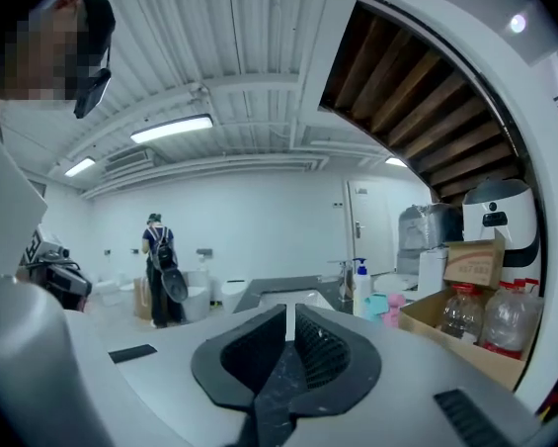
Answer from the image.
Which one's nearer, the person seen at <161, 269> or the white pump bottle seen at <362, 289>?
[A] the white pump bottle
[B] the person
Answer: A
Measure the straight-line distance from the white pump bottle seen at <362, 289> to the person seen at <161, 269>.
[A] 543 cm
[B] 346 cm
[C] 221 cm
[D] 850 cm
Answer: C
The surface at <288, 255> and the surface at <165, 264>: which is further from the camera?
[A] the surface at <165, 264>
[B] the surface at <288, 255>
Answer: B
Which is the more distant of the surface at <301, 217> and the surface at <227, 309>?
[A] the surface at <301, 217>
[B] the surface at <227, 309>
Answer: A
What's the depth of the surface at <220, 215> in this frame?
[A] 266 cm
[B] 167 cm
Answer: A
